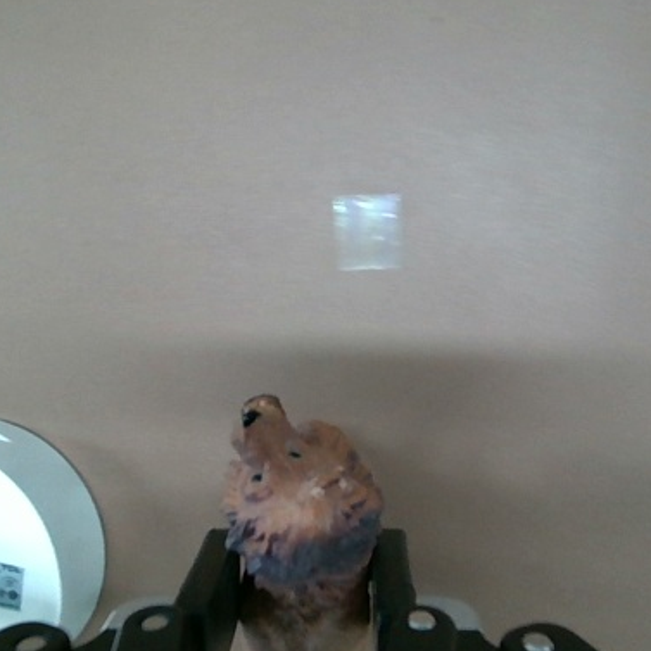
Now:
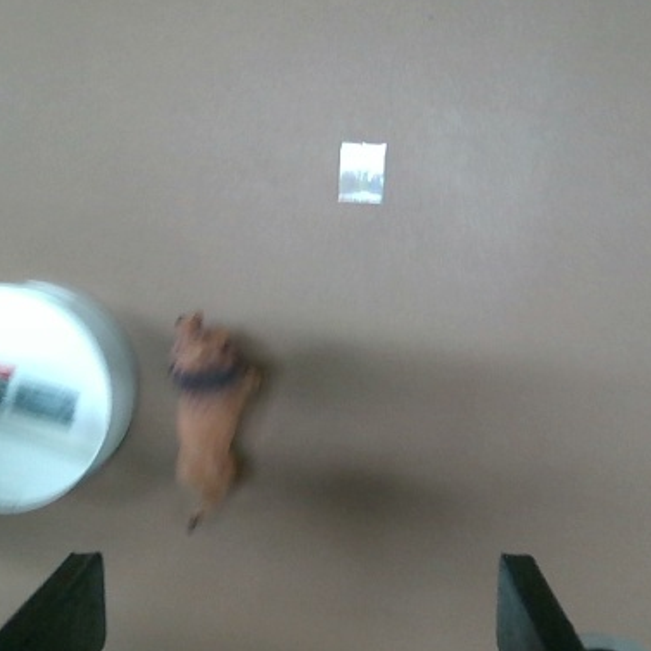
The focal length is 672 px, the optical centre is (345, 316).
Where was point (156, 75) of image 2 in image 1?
[88, 138]
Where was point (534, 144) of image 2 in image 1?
[594, 169]
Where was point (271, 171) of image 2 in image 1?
[249, 245]
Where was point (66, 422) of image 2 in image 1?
[13, 605]
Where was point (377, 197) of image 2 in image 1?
[391, 264]
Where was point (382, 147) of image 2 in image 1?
[391, 197]
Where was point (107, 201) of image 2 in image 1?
[44, 305]
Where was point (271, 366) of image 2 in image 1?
hidden
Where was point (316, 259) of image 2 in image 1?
[320, 353]
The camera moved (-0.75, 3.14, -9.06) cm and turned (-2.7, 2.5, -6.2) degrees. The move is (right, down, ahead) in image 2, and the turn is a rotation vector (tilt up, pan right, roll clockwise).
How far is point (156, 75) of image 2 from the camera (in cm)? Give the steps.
Same point in image 1: (88, 138)
Lens distortion: small
With the camera's turn undone = (88, 138) rotated by (2.7, -2.5, 6.2) degrees = (73, 71)
Disparity in x = 73 − 156 = -83 px
Pixels from centre = 73 − 345 = -272 px
Depth = (focal length × move right − pixels from centre × move ahead) ÷ disparity = (672 × (-0.75) − (-272) × (-9.06)) ÷ (-83) = (-504 − 2464.32) ÷ (-83) = -2968.32 ÷ (-83) = 35.8 cm
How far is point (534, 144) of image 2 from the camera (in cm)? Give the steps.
Same point in image 1: (594, 169)
Lens distortion: small
With the camera's turn undone = (594, 169) rotated by (2.7, -2.5, 6.2) degrees = (580, 164)
Disparity in x = 580 − 534 = 46 px
Pixels from centre = 580 − 345 = 235 px
Depth = (focal length × move right − pixels from centre × move ahead) ÷ disparity = (672 × (-0.75) − 235 × (-9.06)) ÷ 46 = (-504 − (-2129.1)) ÷ 46 = 1625.1 ÷ 46 = 35.3 cm
